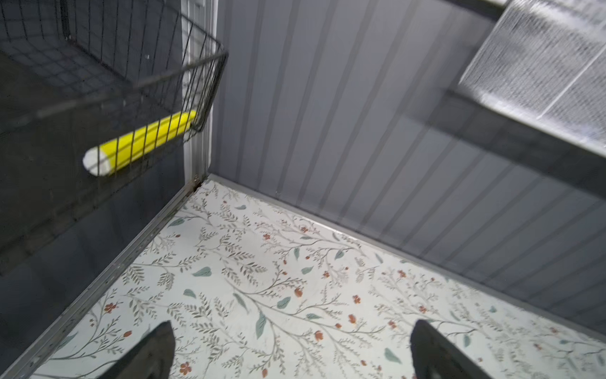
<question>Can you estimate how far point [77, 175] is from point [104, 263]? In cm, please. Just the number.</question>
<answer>35.7</answer>
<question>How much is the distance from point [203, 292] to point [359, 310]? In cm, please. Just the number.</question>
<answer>28.3</answer>
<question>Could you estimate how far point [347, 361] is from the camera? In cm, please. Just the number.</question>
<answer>37.8</answer>
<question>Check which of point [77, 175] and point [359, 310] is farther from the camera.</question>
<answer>point [359, 310]</answer>
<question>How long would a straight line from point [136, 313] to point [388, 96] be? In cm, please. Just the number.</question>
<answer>52.2</answer>
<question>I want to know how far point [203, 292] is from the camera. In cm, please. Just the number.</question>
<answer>38.2</answer>
